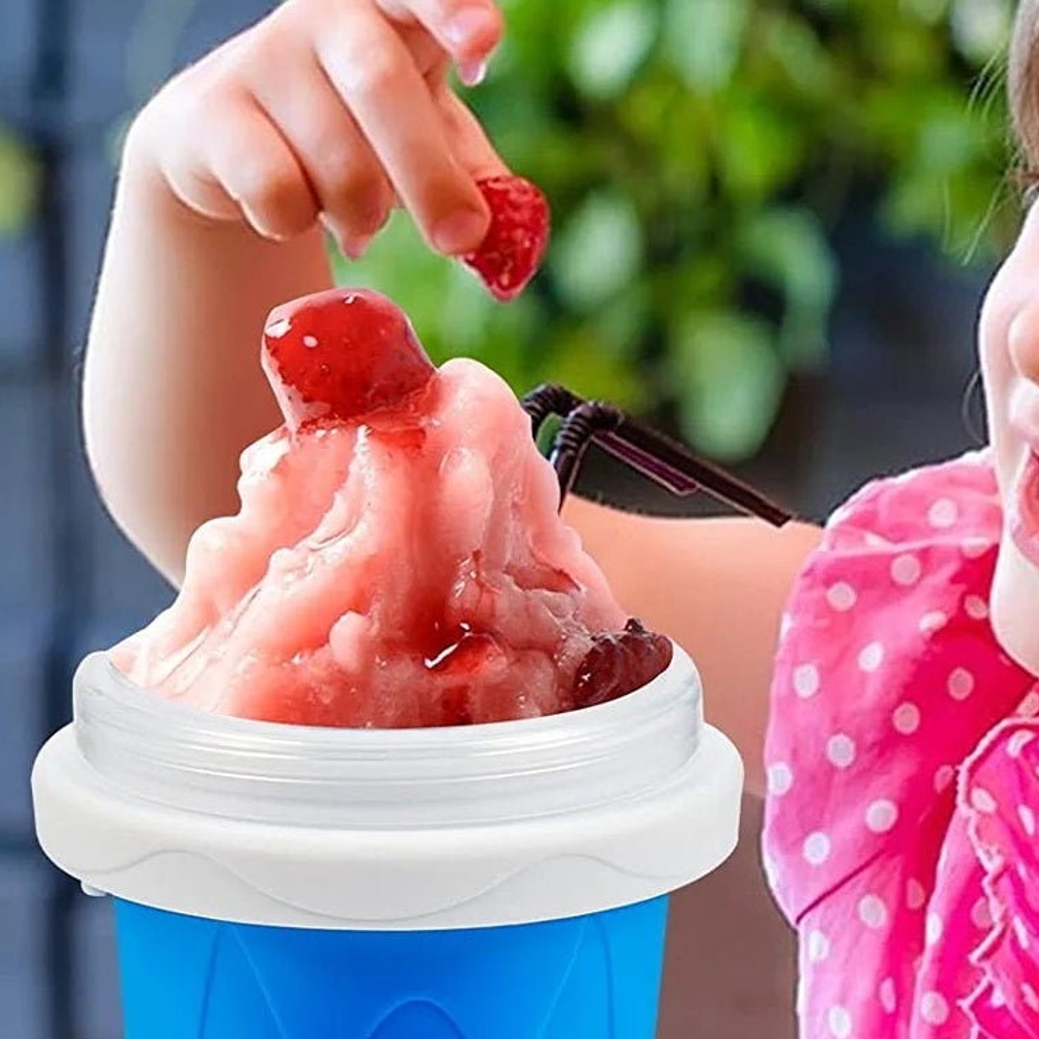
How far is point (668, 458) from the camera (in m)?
0.929
